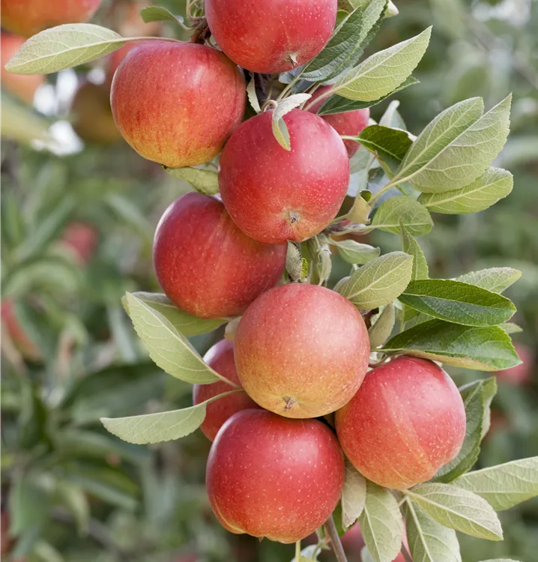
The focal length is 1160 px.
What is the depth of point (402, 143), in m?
0.659
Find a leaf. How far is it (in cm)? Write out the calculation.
Position in the image: (456, 345)
Edge pixels: (392, 338), (515, 351)
Apparent size = sqrt((515 - 392)**2 + (351 - 338)**2) = 124 px
True size ~ 6.7 cm
Depth = focal length * true size / apparent size = 1160 * 6.7 / 124 = 62.7 cm
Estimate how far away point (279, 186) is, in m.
0.613
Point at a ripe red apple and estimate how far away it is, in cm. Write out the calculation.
Position in the image: (274, 476)
Edge pixels: (207, 468), (343, 482)
Apparent size = sqrt((343 - 207)**2 + (482 - 468)**2) = 137 px
True size ~ 7.5 cm
Depth = focal length * true size / apparent size = 1160 * 7.5 / 137 = 63.5 cm
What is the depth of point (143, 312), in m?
0.629
